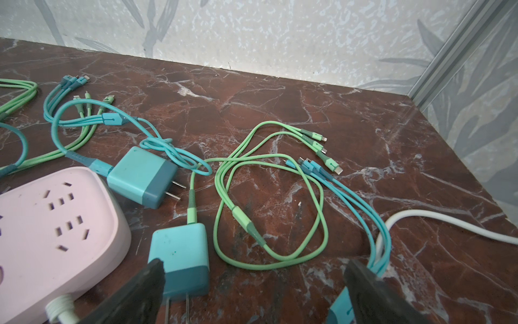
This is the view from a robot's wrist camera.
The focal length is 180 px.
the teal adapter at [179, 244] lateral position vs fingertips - 5.4 cm to the left
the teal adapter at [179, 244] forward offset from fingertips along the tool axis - 3.5 cm
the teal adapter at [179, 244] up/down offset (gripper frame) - 2.6 cm down
